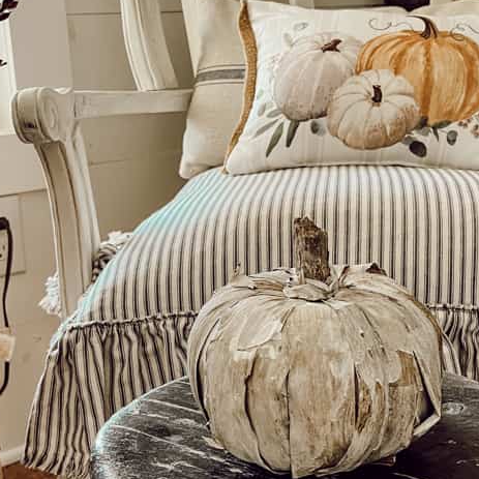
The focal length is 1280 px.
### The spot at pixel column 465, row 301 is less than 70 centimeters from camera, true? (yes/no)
No.

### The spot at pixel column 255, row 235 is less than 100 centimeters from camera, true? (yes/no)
No.

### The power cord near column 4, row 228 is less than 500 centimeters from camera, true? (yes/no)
Yes.

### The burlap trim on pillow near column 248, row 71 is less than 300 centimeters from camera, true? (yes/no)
Yes.

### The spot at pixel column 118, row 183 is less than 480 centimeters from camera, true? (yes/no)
Yes.

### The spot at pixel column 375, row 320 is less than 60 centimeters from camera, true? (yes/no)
No.

